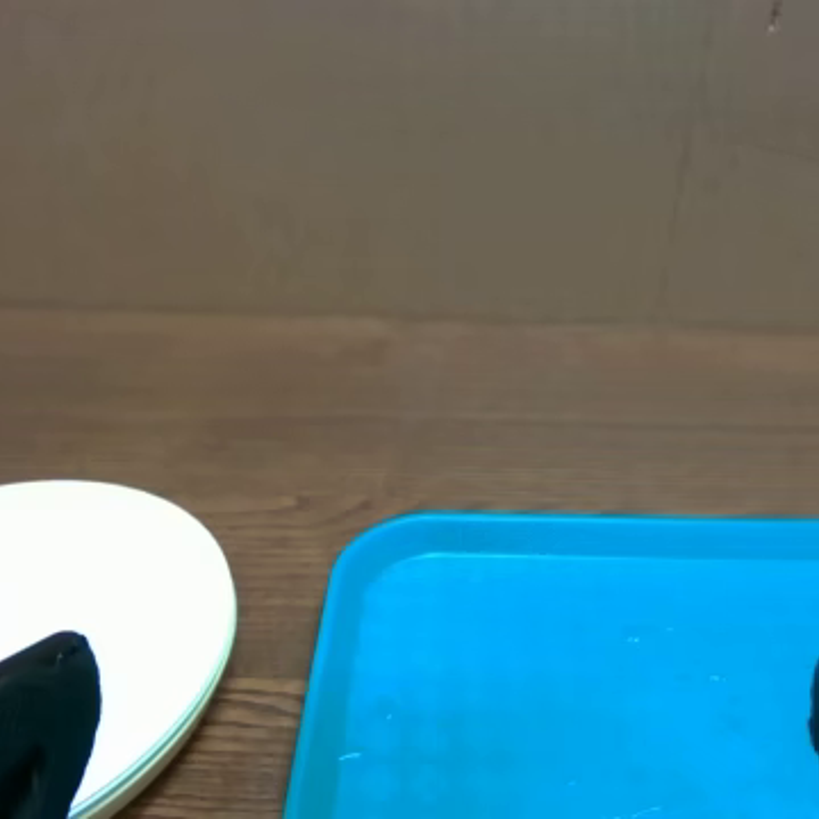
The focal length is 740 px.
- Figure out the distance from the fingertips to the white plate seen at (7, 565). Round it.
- 12 in
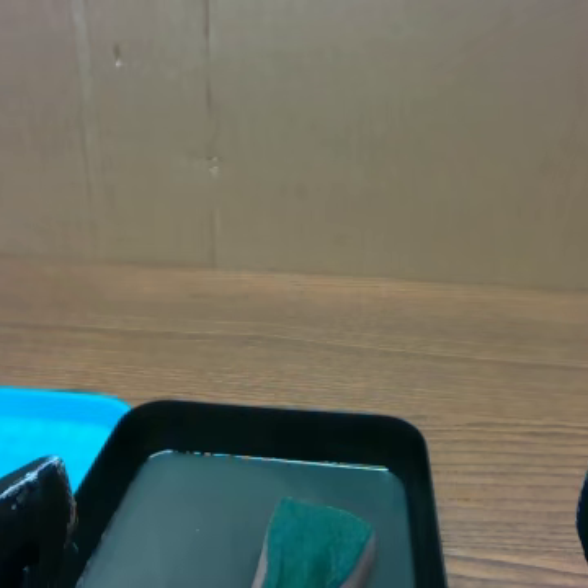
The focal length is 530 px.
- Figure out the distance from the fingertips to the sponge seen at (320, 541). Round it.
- 8 in
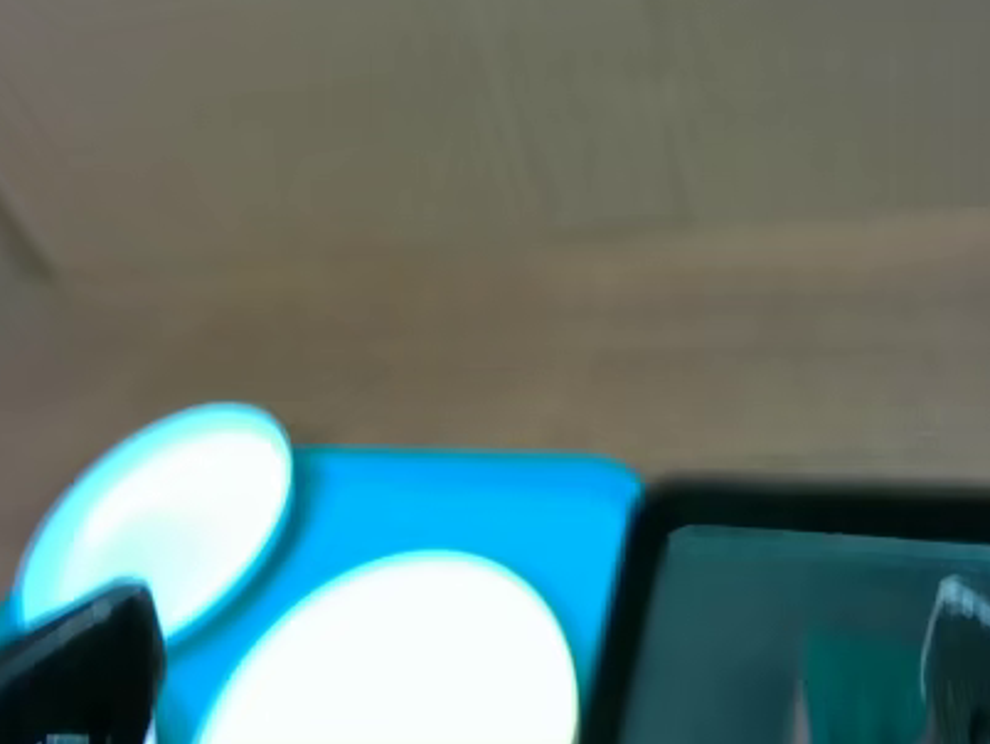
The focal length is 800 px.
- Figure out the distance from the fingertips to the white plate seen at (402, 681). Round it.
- 13 in
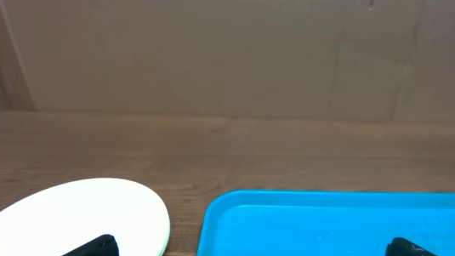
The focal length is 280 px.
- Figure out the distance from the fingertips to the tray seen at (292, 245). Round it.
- 9 in
